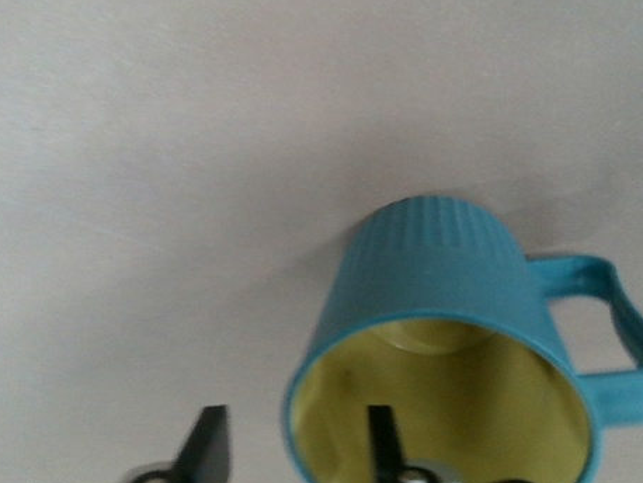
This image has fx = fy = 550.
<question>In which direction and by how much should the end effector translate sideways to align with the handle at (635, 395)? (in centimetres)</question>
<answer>right: 9.4 cm</answer>
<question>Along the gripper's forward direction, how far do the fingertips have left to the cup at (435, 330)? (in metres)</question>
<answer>0.070 m</answer>
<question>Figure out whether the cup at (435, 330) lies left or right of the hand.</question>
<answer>right</answer>
